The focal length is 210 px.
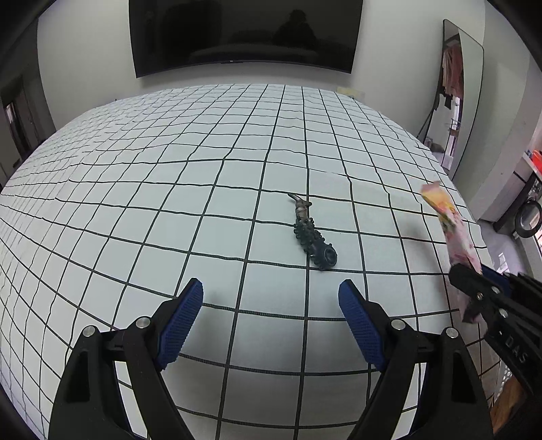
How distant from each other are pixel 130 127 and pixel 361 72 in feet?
4.178

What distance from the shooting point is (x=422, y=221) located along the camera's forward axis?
18.9 centimetres

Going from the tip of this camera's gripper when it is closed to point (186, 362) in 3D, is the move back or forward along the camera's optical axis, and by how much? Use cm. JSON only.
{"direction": "back", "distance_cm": 2.7}

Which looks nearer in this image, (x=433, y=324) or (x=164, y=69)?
(x=433, y=324)

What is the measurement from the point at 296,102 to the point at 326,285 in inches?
15.15

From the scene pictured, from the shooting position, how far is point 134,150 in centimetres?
24.9

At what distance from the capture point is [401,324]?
68 mm

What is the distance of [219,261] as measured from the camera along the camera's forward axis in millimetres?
152

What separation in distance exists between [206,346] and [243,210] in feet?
0.383

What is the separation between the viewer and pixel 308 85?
41.73 inches

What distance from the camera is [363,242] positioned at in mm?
168

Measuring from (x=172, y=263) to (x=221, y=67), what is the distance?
1.339 meters

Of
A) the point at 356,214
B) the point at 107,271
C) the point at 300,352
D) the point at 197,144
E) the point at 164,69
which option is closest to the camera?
the point at 300,352

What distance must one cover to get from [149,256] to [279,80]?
51.08 inches

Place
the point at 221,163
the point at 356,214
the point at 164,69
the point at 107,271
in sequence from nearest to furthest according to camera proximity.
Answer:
the point at 107,271
the point at 356,214
the point at 221,163
the point at 164,69

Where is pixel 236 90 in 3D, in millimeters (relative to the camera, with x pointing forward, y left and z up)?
(426, 86, 333)

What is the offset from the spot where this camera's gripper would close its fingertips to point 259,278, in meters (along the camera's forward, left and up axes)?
(0.015, 0.008, -0.002)

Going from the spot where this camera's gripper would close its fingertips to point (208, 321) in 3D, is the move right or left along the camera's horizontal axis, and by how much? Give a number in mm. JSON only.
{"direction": "left", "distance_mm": 42}

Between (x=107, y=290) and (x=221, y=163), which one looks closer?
(x=107, y=290)

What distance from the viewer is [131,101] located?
0.443 m

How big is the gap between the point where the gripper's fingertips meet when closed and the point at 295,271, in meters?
0.027

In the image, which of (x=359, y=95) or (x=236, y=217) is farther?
(x=359, y=95)

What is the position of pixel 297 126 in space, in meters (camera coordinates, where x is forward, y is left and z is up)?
(0.297, -0.041, 0.156)

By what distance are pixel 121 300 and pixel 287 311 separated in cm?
12.7

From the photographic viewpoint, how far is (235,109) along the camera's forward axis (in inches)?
13.34

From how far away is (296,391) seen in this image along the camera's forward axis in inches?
3.81

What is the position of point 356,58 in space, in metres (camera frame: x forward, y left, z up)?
(0.853, -0.506, 1.003)
